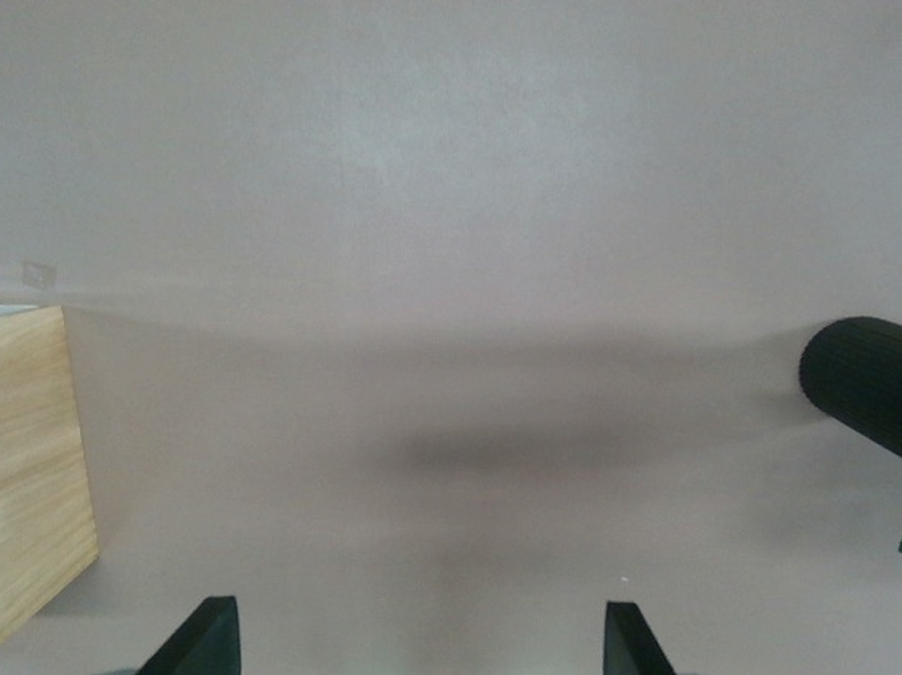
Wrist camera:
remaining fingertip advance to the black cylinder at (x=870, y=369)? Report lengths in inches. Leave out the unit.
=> 11.8
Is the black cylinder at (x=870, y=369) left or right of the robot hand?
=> right
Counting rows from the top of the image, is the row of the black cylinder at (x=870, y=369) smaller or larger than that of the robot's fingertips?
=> smaller
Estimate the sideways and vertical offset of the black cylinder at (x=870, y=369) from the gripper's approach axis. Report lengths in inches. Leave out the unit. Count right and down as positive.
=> [12.3, -1.5]
